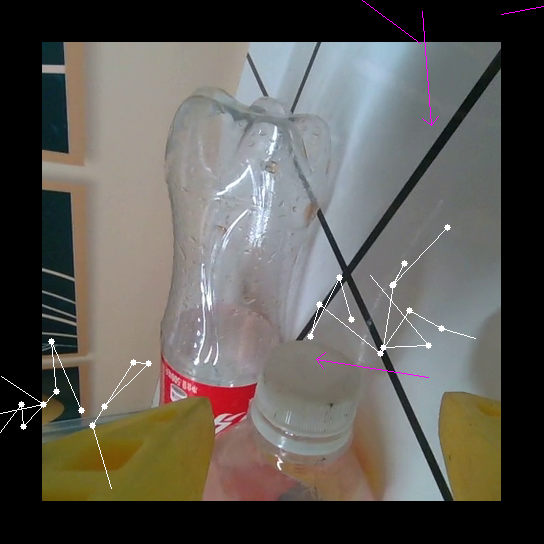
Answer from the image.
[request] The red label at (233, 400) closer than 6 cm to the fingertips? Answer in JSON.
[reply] {"result": false}
